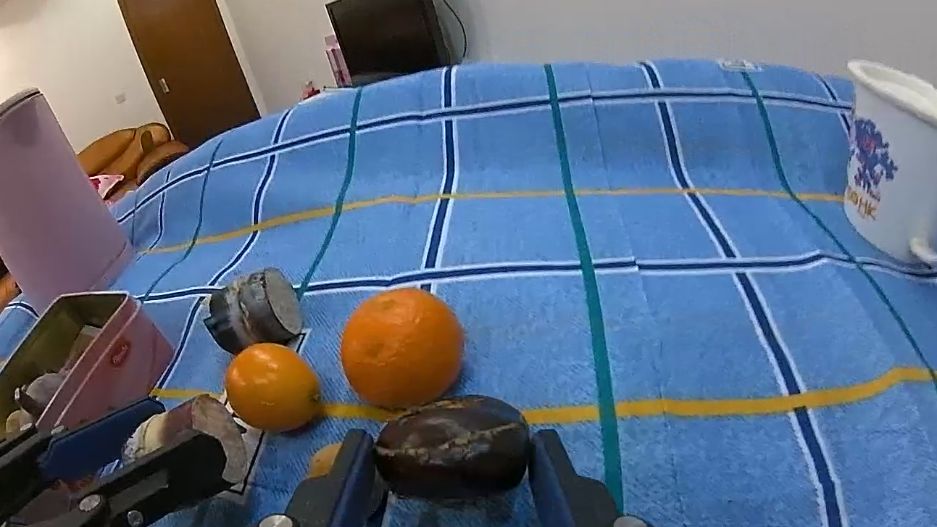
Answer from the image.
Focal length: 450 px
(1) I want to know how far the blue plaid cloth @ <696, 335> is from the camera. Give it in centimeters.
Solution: around 15.8 cm
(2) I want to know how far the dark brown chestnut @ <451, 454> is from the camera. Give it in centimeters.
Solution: around 10.5 cm
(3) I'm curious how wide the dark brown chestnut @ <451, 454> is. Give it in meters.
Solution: around 0.027 m
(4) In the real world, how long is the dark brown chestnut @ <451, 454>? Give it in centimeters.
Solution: around 4.1 cm
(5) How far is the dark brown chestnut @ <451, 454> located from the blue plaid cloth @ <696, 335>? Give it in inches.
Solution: around 4.5 in
